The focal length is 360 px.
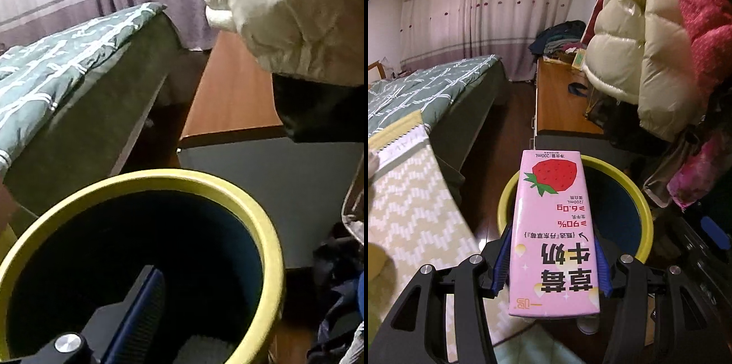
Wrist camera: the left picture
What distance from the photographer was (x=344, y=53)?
0.698 ft

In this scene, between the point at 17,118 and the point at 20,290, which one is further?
the point at 17,118

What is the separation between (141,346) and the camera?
0.090 meters

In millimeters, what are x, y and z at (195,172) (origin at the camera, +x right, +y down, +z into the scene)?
(11, -8, 312)

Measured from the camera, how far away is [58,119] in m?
1.028

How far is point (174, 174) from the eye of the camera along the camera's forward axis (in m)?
0.318

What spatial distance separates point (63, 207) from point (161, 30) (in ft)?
6.138

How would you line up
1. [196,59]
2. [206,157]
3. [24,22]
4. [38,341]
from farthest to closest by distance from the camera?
[24,22] → [196,59] → [206,157] → [38,341]

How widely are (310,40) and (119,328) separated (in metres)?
0.205

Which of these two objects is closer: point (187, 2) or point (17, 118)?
point (17, 118)

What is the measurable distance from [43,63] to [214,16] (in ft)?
4.440

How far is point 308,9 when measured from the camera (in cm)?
19.1

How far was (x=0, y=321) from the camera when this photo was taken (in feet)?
0.800

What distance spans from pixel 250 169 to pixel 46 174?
588mm

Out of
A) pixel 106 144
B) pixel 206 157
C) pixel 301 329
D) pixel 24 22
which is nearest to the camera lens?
pixel 206 157

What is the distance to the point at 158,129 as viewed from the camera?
2.016m

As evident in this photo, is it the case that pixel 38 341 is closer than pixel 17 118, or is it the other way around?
pixel 38 341

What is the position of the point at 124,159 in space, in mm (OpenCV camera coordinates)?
(-223, -85, 1372)

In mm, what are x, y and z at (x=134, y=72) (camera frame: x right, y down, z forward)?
(-226, -489, 1567)

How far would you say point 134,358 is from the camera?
3.32 inches

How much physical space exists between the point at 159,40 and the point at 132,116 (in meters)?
0.653

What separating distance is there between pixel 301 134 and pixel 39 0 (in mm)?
3327

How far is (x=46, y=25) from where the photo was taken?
299.2 cm
